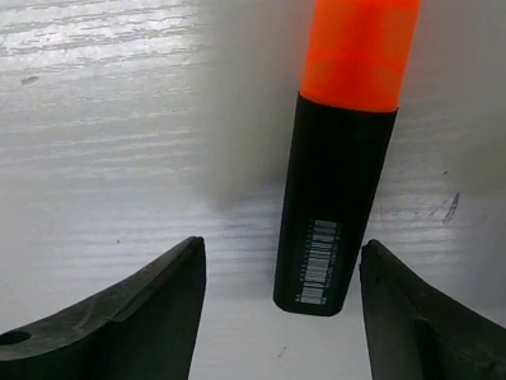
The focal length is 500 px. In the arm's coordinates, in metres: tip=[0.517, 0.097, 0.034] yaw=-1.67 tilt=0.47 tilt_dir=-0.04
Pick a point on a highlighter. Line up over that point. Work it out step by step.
Highlighter: pixel (364, 18)
Going straight down, the gripper lands at: (282, 242)
Gap right in the picture ≈ 0.022 m
Gap up in the picture ≈ 0.065 m
Picture right, in the arm's axes = (cos(yaw), sin(yaw)) = (cos(-1.67), sin(-1.67)) = (-0.099, -0.995)
Picture up, in the arm's axes = (-sin(yaw), cos(yaw)) = (0.995, -0.099)
Move = gap right × picture right + gap up × picture up = 0.022 × (-0.099, -0.995) + 0.065 × (0.995, -0.099) = (0.062, -0.028) m
New position = tip + move = (0.517, 0.097) + (0.062, -0.028) = (0.579, 0.069) m
Length of the move = √(0.062² + (-0.028)²) = 0.068 m
Lined up before the move (within 0.02 m)? 0.068 ≥ 0.02, so no
